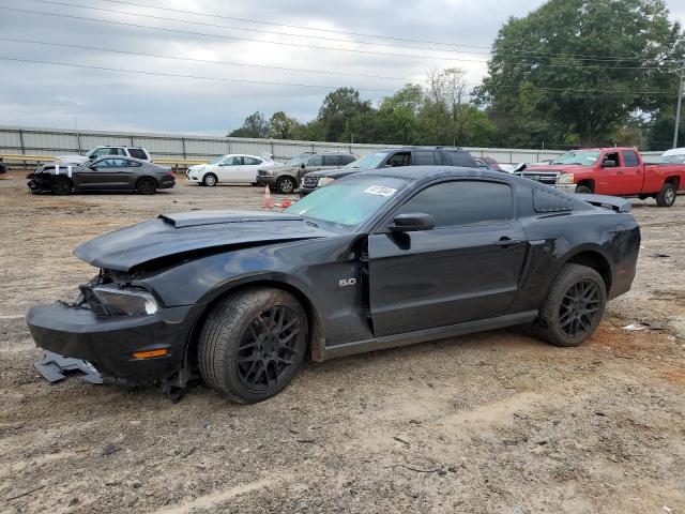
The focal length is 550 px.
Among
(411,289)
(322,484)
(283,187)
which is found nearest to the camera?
(322,484)

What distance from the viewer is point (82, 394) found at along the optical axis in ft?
11.9

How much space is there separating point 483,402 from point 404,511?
134cm

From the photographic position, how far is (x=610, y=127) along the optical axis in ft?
207

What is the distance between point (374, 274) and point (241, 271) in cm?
94

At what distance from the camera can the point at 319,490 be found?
269 cm

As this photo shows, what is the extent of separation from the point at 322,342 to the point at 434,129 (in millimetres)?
57109

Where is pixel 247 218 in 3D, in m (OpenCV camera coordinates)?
(-0.69, -0.28, 4.02)

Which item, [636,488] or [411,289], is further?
[411,289]

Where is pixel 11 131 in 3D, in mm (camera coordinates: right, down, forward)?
(-19247, -7307, 31953)

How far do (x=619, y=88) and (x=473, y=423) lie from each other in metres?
62.7

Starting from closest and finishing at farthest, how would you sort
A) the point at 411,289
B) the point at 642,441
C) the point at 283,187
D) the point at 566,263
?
the point at 642,441 → the point at 411,289 → the point at 566,263 → the point at 283,187

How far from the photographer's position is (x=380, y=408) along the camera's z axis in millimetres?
3561

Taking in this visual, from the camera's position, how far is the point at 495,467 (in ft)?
9.64

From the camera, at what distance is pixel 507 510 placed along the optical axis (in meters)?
2.58

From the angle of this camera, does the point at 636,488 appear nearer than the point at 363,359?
Yes

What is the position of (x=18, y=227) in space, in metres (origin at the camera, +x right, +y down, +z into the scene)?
(-6.70, -0.61, 11.38)

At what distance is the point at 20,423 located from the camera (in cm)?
326

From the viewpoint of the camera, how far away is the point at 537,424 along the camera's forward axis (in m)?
3.41

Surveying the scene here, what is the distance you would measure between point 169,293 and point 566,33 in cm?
6820

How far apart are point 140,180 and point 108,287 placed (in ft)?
57.3

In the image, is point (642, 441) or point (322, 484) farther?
point (642, 441)

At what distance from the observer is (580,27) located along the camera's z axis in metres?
60.7
